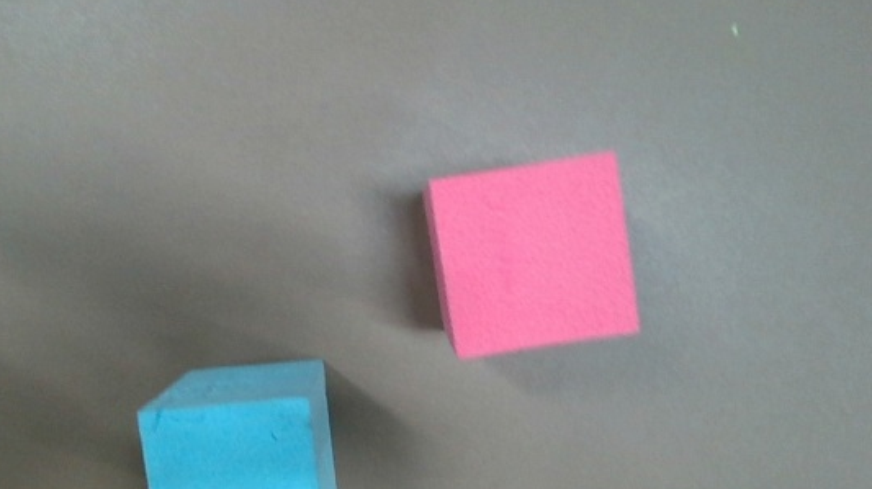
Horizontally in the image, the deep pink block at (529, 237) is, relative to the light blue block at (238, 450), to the right.
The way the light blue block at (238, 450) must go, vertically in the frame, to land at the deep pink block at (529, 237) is up.
